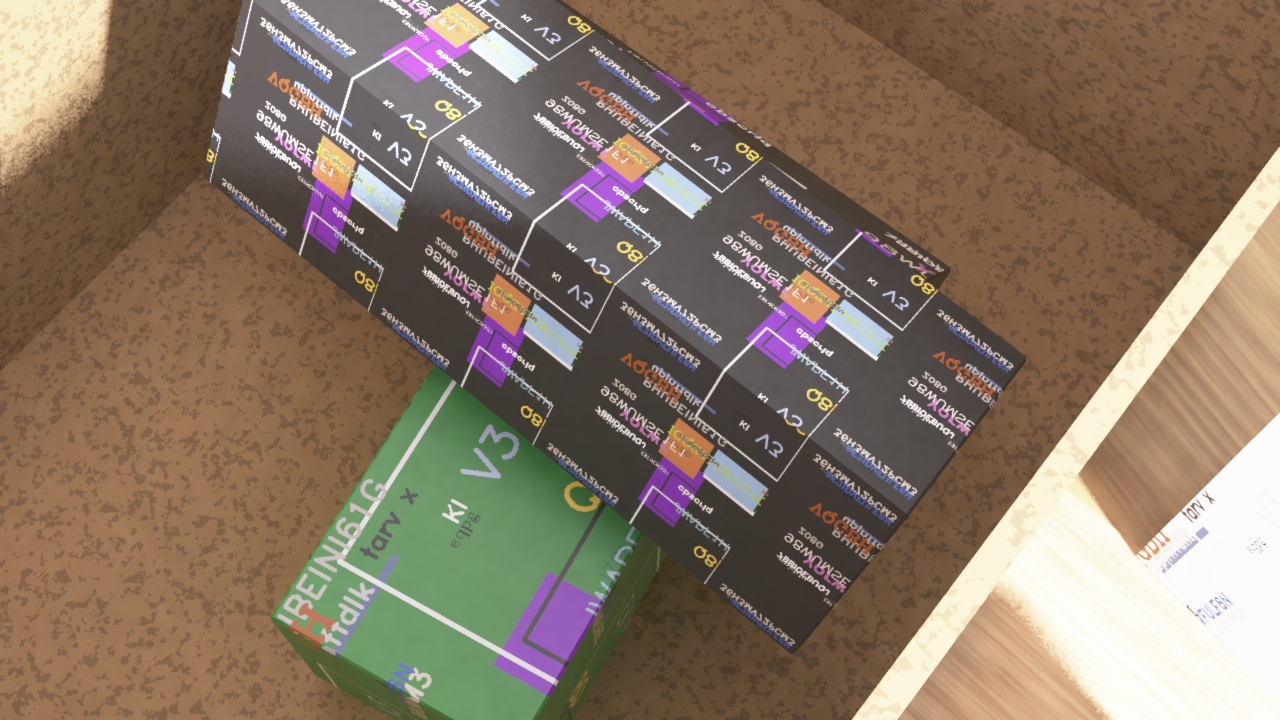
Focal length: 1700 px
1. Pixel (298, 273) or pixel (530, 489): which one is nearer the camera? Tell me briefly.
Pixel (530, 489), it seems.
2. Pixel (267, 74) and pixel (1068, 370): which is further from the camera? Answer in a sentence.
The more distant is pixel (1068, 370).
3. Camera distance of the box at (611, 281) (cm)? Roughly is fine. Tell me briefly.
Depth: 40 cm.
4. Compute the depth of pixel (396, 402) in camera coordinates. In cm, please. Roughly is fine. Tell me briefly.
Close to 56 cm.
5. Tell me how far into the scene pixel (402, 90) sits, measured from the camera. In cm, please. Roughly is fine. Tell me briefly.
Roughly 42 cm.
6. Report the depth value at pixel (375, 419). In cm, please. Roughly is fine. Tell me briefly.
Maybe 55 cm.
